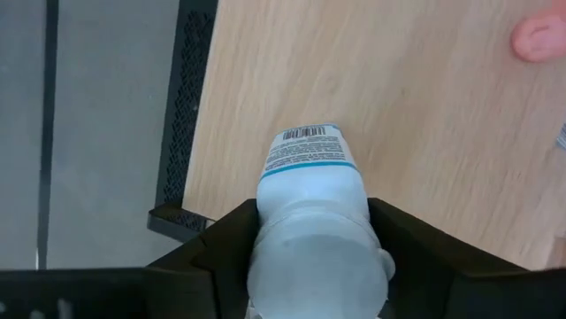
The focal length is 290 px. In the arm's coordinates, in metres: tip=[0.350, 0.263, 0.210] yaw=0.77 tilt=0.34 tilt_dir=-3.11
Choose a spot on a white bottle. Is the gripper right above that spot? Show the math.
White bottle: pixel (315, 231)
Going straight down, the gripper lands at: (312, 212)
Error right in the picture: about 0.007 m
Error up in the picture: about 0.007 m, after correcting for the viewing angle (in raw pixels, the point is below the landing spot)
Picture right, in the arm's axes = (cos(yaw), sin(yaw)) = (cos(0.77), sin(0.77)) = (0.718, 0.696)
Picture up, in the arm's axes = (-sin(yaw), cos(yaw)) = (-0.696, 0.718)
Move = error right * picture right + error up * picture up = 0.007 * (0.718, 0.696) + 0.007 * (-0.696, 0.718) = (0.000, 0.010) m
New position = tip + move = (0.350, 0.263) + (0.000, 0.010) = (0.350, 0.273) m
Length of the move = sqrt(0.000^2 + 0.010^2) = 0.010 m
Lined up (within 0.02 m)? 0.010 < 0.02, so yes
